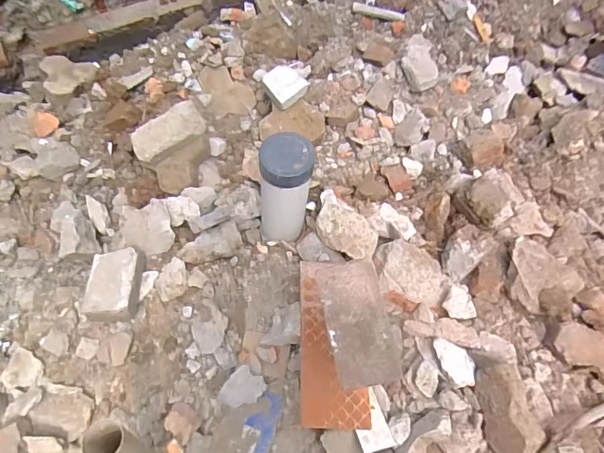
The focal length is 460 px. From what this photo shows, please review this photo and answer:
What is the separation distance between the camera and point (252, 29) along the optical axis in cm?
154.9

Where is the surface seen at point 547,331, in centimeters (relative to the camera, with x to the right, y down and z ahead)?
(52.6, 22.6, 99.0)

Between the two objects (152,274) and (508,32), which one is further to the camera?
(508,32)

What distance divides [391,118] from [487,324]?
2.257 feet

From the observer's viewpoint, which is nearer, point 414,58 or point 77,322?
point 77,322

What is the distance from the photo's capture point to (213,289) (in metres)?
1.12

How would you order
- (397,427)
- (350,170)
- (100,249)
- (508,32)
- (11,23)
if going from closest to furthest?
1. (397,427)
2. (100,249)
3. (350,170)
4. (508,32)
5. (11,23)

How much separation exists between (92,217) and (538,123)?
137.7 cm

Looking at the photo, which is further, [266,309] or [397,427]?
[266,309]

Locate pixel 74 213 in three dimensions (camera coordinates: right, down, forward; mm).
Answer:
(-631, -35, 1252)

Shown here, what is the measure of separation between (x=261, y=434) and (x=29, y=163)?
1040 mm

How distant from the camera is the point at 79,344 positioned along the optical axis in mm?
1033

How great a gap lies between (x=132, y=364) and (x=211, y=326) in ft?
0.66

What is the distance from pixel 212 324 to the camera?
3.392 ft

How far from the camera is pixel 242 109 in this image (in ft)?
4.68

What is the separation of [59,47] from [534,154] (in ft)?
5.27

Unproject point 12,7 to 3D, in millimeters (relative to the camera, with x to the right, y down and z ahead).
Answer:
(-1202, -909, 1866)

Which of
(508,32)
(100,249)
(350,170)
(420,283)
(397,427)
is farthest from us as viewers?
(508,32)

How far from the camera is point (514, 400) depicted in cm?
86.3

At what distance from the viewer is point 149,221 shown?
3.883 feet

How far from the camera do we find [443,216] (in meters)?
1.17

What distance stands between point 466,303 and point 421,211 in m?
0.27

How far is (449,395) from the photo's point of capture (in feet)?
3.08
